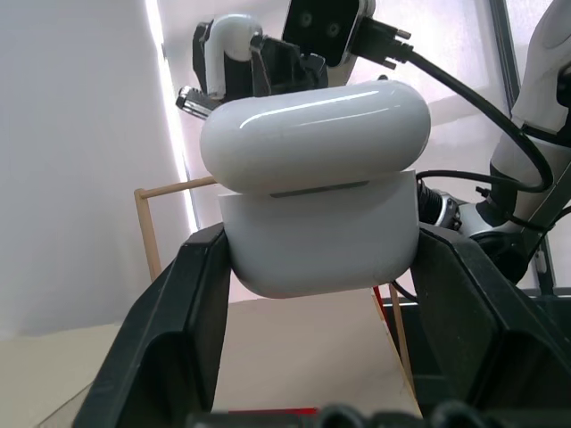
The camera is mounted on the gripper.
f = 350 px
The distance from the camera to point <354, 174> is 7.8 centimetres.
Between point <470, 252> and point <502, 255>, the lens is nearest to point <470, 252>.
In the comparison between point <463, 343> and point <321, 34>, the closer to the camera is point <463, 343>.
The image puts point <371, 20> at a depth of 20.0 centimetres.
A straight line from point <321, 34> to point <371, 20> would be 3.8 centimetres long.
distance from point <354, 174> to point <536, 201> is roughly 27.6 centimetres
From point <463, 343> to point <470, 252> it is 1.9 centimetres.
